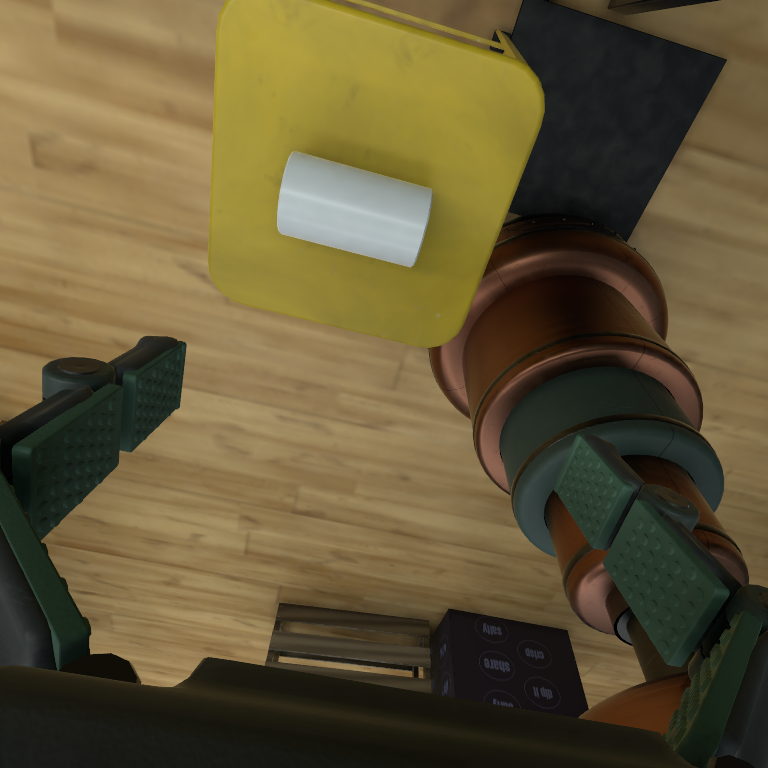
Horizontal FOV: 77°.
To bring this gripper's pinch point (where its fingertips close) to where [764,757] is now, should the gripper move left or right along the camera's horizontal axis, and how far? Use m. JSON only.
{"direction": "right", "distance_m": 0.062}

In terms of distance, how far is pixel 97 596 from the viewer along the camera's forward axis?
6.730 feet

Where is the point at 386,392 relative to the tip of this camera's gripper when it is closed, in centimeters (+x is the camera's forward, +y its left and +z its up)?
(119.8, -0.8, -1.2)

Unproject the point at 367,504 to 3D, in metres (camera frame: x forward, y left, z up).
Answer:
(1.642, 0.057, -0.413)

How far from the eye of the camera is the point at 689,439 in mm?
630

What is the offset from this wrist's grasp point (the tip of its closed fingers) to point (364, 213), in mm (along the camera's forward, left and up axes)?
(214, 15, 149)

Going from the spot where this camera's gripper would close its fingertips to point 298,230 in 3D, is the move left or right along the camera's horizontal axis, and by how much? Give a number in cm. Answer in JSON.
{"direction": "left", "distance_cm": 7.0}

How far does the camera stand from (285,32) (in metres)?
0.37

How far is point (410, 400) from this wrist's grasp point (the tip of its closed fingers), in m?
1.21

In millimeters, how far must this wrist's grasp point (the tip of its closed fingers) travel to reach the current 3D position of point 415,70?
339

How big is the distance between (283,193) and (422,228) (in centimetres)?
11.3

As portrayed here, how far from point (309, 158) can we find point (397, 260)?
4.23 inches

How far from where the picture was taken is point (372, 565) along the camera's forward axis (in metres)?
1.84

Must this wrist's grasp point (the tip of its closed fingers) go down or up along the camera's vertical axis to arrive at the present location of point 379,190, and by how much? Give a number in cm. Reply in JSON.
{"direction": "up", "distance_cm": 16.8}

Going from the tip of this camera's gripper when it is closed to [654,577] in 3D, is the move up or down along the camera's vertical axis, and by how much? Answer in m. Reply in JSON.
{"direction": "down", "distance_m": 0.036}

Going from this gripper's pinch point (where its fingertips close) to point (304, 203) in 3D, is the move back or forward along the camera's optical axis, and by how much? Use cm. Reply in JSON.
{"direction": "forward", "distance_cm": 21.1}

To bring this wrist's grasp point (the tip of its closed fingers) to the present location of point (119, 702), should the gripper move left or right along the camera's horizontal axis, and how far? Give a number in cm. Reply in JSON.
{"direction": "left", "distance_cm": 2.0}

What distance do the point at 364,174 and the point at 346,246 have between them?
0.192ft

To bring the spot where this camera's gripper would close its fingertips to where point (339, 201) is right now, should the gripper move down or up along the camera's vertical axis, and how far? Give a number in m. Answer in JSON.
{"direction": "up", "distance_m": 0.158}

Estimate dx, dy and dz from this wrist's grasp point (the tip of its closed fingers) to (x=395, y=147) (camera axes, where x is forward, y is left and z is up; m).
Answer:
(0.245, -0.011, 0.217)
